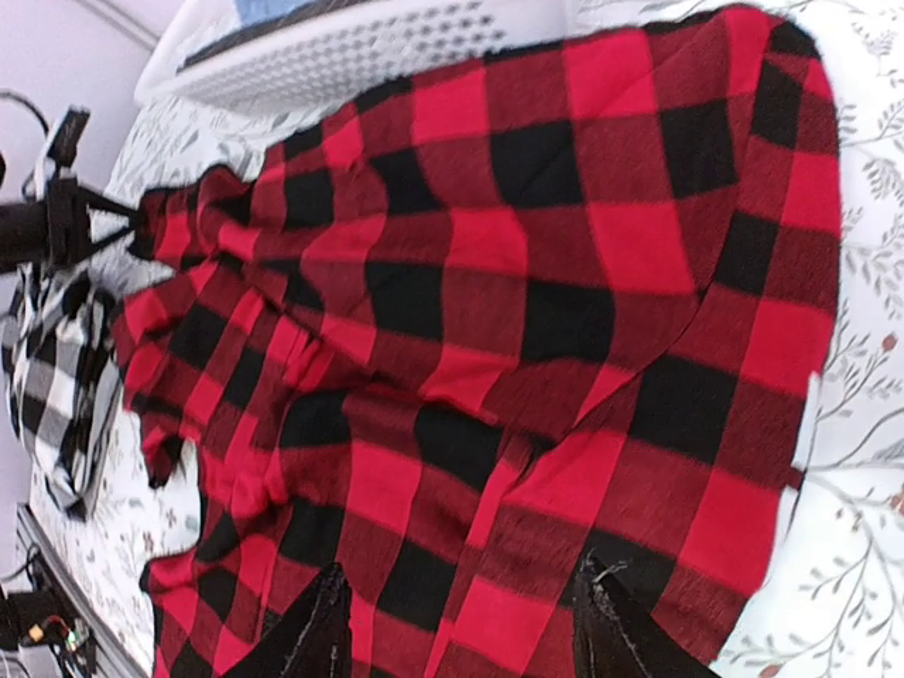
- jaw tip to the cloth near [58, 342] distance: 44.9 centimeters
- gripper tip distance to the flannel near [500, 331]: 13.3 centimeters
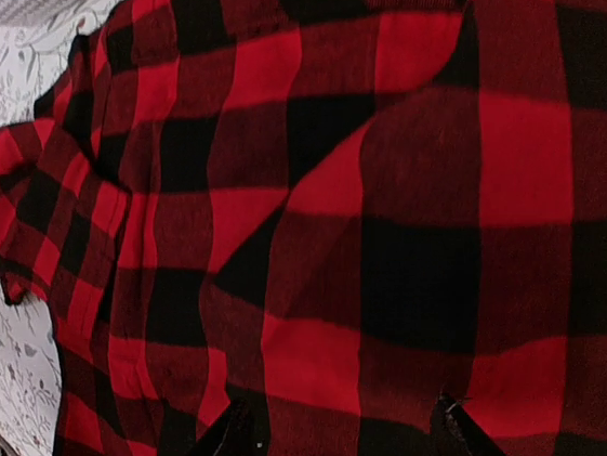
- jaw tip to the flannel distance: 7.9 centimeters
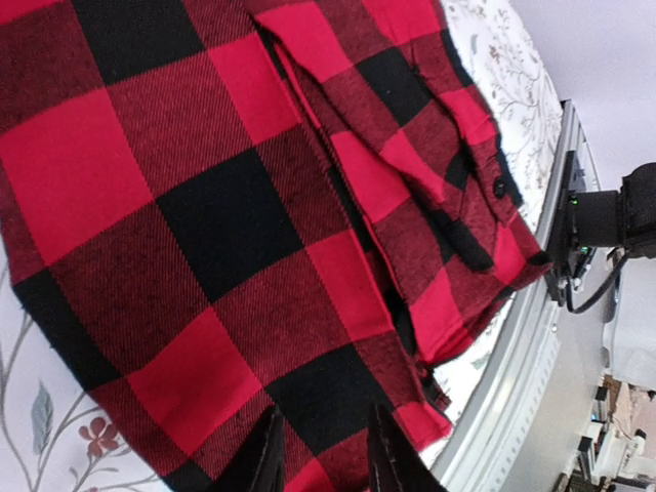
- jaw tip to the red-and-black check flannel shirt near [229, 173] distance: 8.2 centimeters
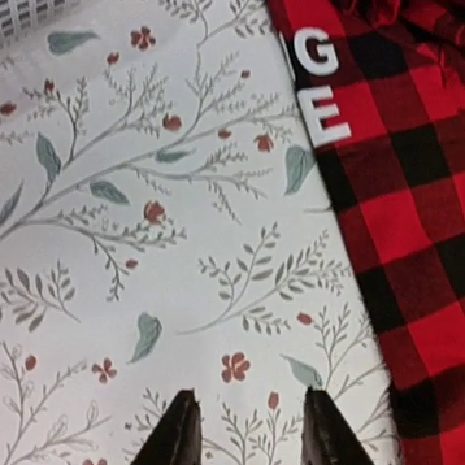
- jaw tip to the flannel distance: 23.3 centimeters
